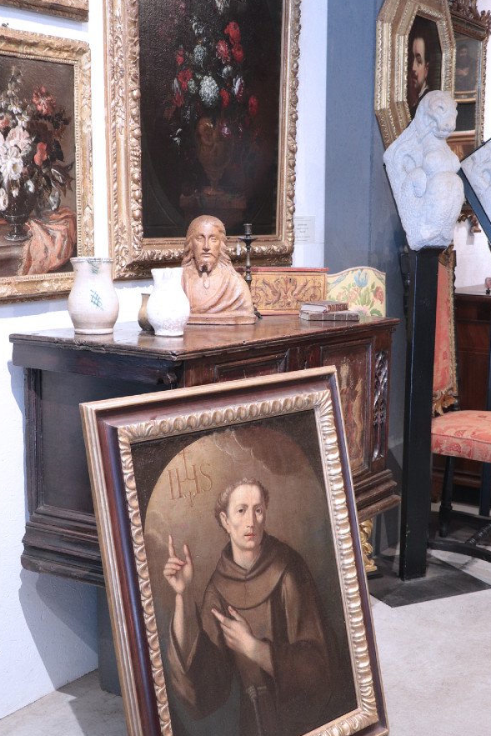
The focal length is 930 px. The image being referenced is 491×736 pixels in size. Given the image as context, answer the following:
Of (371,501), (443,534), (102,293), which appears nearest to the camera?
(102,293)

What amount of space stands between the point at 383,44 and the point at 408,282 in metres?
1.03

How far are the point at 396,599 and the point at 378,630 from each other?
0.30m

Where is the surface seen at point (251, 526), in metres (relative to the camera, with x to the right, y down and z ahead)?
(0.02, 0.45, 2.61)

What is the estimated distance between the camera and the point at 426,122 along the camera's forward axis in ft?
12.4

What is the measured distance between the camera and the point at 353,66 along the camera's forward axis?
411 centimetres

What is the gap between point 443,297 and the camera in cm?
469

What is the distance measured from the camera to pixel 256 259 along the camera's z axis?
12.8ft

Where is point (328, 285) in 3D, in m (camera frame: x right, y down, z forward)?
(0.33, -0.33, 3.71)

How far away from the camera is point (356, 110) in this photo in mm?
4121

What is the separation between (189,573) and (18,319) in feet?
3.38

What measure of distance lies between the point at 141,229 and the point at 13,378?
71cm

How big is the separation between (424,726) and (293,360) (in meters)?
1.24

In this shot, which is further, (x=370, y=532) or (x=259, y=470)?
(x=370, y=532)

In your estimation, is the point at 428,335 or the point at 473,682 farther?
the point at 428,335

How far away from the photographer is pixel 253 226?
3.83 m

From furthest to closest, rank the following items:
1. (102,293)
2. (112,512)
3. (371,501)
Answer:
1. (371,501)
2. (102,293)
3. (112,512)

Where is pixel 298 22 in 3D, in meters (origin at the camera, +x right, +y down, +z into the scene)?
(0.22, -1.44, 3.90)

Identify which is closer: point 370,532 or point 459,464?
point 370,532

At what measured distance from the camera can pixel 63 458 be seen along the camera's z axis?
2.90m

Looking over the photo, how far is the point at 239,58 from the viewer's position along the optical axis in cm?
362

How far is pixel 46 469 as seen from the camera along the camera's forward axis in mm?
2963

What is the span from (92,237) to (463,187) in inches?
69.5
